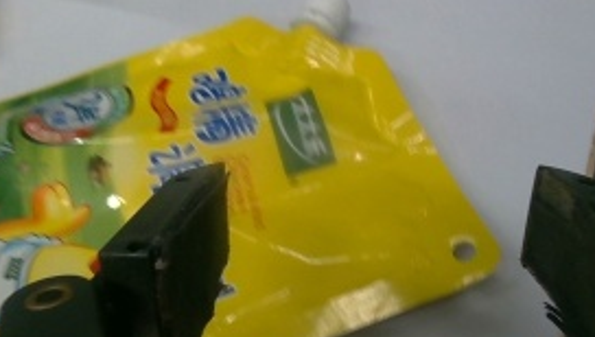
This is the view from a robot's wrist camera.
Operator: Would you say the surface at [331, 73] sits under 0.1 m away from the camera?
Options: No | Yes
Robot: No
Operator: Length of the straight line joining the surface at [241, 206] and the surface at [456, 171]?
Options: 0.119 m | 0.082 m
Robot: 0.082 m
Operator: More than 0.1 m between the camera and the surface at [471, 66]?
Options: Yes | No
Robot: Yes
